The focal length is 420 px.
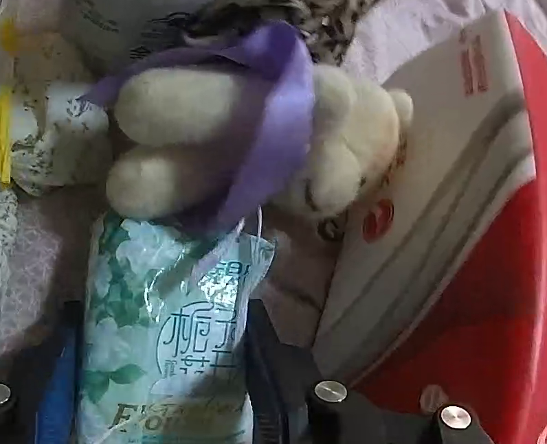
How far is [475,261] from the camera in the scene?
10.1cm

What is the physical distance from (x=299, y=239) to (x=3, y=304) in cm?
10.0

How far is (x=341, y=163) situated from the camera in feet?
0.377

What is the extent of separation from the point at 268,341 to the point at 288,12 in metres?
0.078

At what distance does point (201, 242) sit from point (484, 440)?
0.267 ft

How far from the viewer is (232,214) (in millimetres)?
95

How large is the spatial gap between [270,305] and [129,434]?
6.4cm

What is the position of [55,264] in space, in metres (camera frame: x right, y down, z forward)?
(-0.060, 0.013, 0.106)

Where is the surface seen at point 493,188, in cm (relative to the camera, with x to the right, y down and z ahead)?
(6.1, -0.8, 10.5)

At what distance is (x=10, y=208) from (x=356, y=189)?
0.314ft

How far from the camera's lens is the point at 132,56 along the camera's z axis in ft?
0.296

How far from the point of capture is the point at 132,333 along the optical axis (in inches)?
3.69

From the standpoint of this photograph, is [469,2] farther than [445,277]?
Yes

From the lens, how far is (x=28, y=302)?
0.100m

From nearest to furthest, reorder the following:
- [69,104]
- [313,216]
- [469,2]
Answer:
[69,104] < [313,216] < [469,2]

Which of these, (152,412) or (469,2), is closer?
(152,412)

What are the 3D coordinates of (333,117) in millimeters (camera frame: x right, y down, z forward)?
(15, -25, 102)

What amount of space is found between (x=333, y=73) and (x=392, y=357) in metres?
0.074

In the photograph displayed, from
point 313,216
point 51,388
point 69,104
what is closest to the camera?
point 51,388

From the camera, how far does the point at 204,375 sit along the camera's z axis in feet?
0.328

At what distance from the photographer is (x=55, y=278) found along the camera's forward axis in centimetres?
10.5

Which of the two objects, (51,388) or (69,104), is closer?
(51,388)

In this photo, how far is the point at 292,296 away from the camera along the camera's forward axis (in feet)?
0.478
